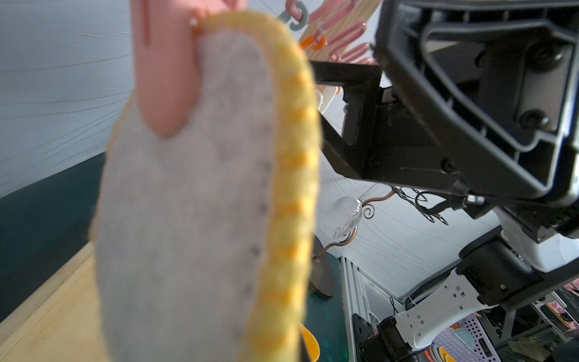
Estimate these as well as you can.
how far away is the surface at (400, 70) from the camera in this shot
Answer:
Around 6.6 cm
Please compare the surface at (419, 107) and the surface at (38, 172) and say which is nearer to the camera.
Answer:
The surface at (419, 107)
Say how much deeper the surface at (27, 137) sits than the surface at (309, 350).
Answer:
Around 25.2 cm
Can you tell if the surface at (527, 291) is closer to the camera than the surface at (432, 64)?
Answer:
No
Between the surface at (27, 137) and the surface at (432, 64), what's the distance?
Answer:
Around 49.3 cm
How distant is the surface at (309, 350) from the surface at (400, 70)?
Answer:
Around 7.6 cm
